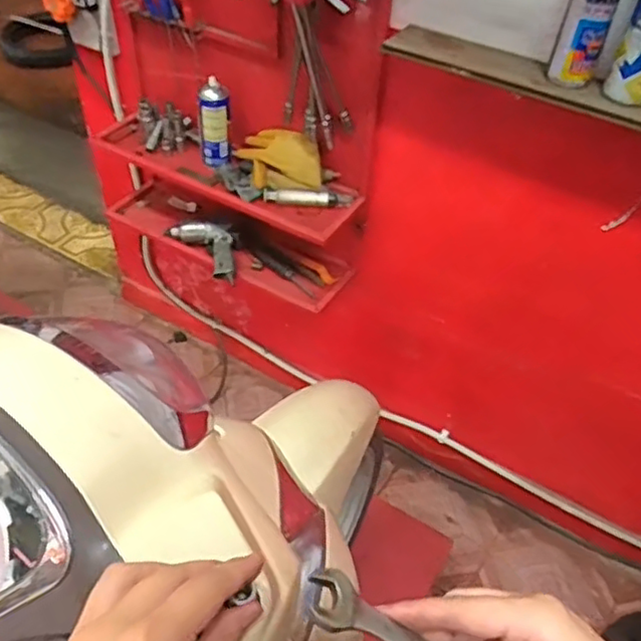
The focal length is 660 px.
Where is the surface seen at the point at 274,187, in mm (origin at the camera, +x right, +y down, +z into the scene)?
(-91, -264, 1300)

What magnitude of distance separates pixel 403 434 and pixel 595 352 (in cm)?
56.3

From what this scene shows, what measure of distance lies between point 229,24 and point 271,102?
6.33 inches

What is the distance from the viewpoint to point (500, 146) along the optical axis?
43.11 inches

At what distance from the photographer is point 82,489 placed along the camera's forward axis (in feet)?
1.151

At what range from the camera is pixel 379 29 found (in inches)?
42.86

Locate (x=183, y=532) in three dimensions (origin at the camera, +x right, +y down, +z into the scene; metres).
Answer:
(-0.077, 0.119, 0.366)

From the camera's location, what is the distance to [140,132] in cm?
146.6

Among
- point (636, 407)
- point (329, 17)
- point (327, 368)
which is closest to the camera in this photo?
point (329, 17)

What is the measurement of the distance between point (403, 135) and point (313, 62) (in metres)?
0.209

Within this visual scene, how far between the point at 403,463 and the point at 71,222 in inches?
55.26

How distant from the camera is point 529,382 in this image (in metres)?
1.446

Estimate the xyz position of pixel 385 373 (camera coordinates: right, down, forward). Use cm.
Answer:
(16.1, 13.1, 163.0)

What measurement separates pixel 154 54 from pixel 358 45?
486mm

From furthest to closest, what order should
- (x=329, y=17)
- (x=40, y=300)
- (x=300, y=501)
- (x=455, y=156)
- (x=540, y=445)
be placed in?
(x=40, y=300) > (x=540, y=445) > (x=455, y=156) > (x=329, y=17) > (x=300, y=501)

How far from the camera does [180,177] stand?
1.351 m

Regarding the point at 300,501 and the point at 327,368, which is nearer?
the point at 300,501

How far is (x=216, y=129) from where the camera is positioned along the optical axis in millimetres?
1311

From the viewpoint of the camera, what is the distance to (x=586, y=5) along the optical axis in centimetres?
86.0

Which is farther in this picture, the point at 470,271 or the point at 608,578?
the point at 608,578

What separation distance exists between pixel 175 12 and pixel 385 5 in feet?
1.416

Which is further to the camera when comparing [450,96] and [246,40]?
[246,40]

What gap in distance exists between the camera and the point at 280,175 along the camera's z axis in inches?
51.05
